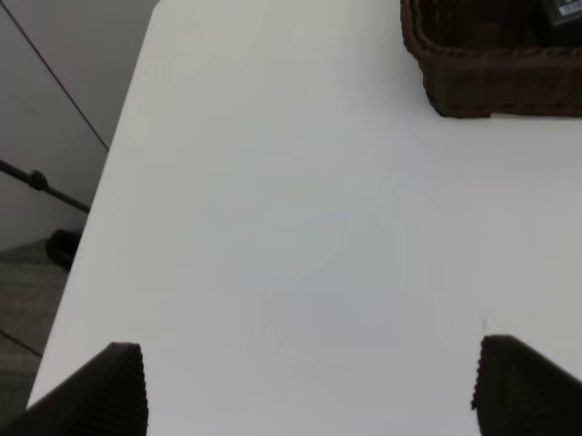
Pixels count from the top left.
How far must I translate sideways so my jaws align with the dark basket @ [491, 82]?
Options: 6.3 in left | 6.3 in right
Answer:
6.3 in right
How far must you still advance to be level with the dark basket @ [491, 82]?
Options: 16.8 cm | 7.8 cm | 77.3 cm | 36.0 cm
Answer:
36.0 cm
